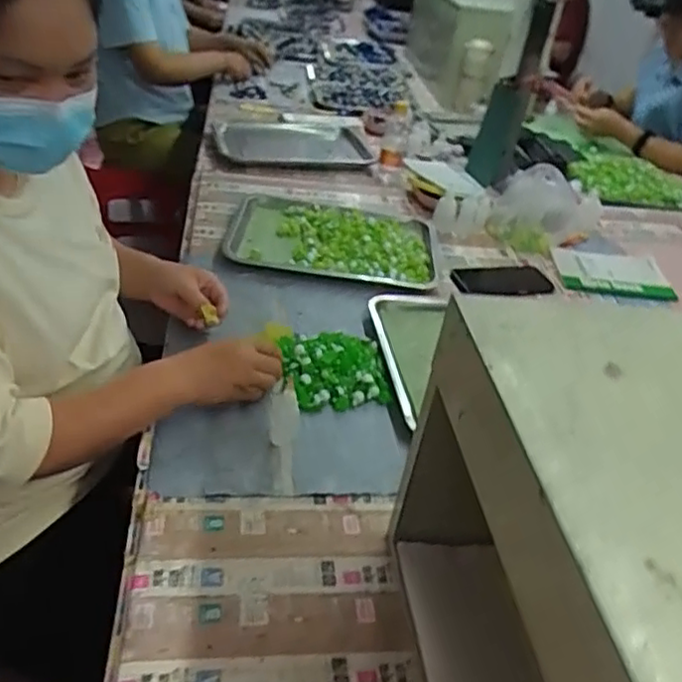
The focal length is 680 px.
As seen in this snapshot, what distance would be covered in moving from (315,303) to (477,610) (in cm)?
51.4

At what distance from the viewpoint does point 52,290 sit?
71.7 cm

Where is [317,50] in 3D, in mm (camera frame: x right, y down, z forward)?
(-79, -961, 2253)

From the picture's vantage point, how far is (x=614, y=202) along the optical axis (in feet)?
4.879

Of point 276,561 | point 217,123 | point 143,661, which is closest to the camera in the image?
point 143,661

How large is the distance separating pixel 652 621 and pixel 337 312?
0.696m

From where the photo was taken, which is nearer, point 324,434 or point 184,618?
point 184,618

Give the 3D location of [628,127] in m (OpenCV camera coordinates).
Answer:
(0.781, -0.579, 1.847)

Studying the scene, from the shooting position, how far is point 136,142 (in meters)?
1.845

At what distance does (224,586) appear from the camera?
60.2 centimetres

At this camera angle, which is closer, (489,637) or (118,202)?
(489,637)

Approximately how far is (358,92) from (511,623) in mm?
1690

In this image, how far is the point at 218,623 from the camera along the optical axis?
1.882 feet

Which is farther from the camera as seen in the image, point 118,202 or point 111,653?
point 118,202

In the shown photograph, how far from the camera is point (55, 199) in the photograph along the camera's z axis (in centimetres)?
72.1

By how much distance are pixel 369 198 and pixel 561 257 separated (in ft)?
1.226

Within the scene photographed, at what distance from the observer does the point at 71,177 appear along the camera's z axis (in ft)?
2.429

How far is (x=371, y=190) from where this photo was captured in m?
1.375

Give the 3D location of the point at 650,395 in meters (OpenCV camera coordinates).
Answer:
(0.198, 0.035, 0.436)

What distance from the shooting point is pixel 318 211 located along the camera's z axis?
3.903ft

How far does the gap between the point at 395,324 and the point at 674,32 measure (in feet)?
4.133

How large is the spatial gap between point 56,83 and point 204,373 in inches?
12.45

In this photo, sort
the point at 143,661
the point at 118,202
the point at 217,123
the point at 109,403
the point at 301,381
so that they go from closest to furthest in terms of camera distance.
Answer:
the point at 143,661
the point at 109,403
the point at 301,381
the point at 217,123
the point at 118,202
